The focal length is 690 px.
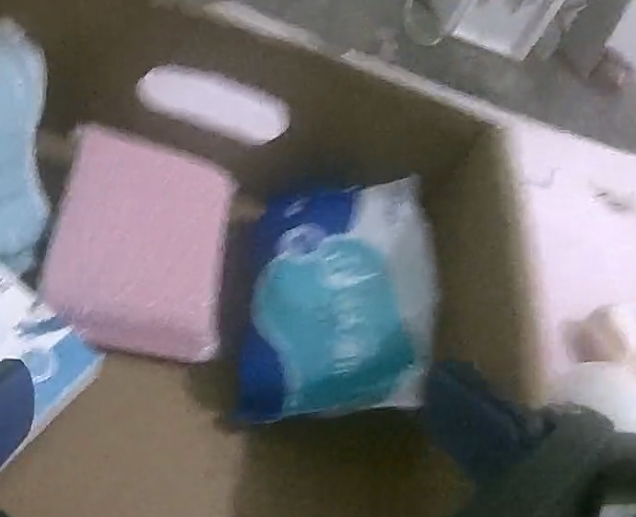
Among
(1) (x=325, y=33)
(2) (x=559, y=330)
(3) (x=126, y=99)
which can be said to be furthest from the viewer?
(1) (x=325, y=33)

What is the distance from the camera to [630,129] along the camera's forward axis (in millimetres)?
1804

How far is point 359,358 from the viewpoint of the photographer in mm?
301

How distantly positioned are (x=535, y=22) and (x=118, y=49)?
1.565 meters

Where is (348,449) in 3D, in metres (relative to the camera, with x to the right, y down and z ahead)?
(0.016, 0.092, 0.324)

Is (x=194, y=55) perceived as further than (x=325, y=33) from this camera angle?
No

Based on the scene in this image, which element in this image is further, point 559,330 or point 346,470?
point 559,330

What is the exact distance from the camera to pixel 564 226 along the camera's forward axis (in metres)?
0.545

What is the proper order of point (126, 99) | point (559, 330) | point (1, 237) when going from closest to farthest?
point (1, 237) → point (126, 99) → point (559, 330)

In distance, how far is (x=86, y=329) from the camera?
0.293 metres

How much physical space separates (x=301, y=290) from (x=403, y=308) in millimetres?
47

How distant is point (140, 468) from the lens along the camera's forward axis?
0.280 m

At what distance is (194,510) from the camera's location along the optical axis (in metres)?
0.278

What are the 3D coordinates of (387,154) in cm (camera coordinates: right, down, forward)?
(3.8, -5.6, 36.9)

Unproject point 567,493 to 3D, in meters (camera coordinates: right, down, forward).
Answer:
(0.030, 0.028, 0.075)

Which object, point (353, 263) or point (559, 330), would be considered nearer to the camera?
point (353, 263)

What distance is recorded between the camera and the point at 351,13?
1.561 m

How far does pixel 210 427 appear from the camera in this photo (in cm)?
30.6

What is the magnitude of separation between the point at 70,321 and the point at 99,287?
0.020m

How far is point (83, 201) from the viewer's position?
12.11 inches

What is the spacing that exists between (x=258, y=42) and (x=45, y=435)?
21.3 centimetres

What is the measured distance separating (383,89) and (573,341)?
0.794 feet

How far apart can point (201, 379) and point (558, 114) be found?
156.2cm
